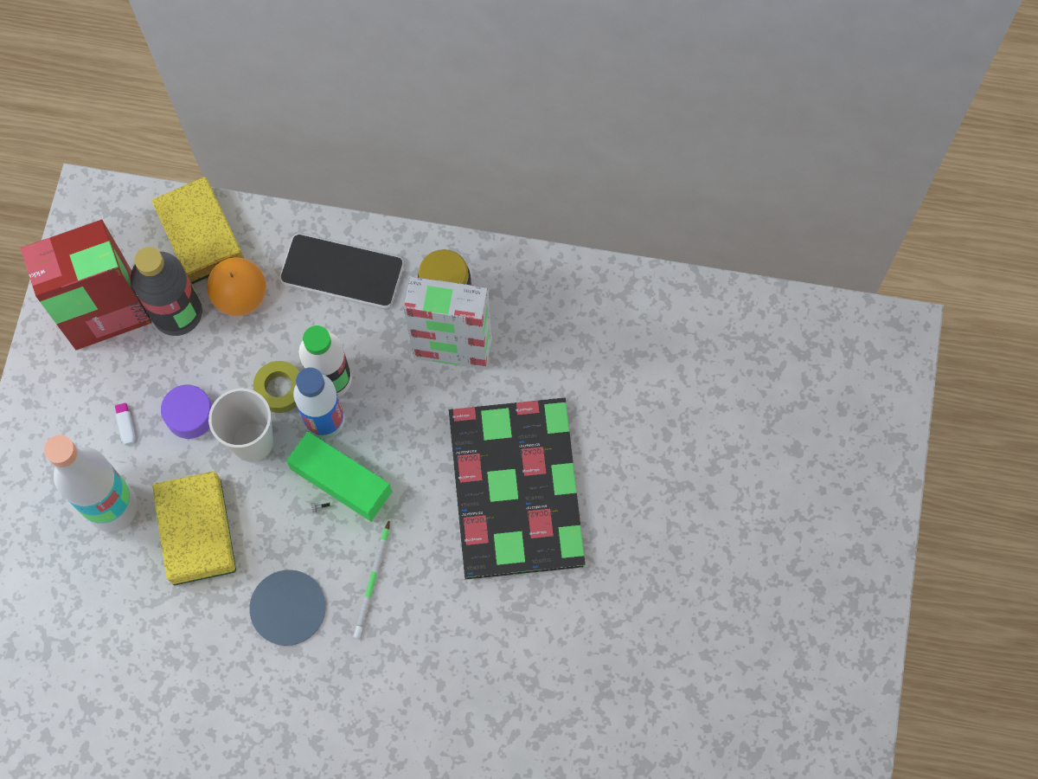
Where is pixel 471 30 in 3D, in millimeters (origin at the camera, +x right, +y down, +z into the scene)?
(-60, -459, 2219)

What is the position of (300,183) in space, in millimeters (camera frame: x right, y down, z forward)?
(-350, -329, 2772)

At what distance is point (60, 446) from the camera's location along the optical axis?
5.816ft

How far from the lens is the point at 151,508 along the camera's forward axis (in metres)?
1.989

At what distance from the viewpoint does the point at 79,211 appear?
2110 millimetres

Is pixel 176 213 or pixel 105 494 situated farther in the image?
pixel 176 213

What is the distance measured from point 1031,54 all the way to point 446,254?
4.871ft

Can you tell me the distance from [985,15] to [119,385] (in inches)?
42.92

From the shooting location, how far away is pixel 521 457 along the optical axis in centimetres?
199.2

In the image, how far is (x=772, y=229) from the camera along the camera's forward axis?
261.8cm

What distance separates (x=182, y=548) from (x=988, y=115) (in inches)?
67.03

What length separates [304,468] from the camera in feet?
6.439

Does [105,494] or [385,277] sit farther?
[385,277]

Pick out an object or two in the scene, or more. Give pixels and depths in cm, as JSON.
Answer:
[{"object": "bottle", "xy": [91, 484], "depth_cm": 183.7}]

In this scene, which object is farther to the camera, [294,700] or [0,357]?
[0,357]

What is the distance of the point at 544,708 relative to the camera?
1.912 meters

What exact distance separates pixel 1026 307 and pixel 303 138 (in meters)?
1.216

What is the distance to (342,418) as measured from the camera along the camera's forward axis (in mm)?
2005
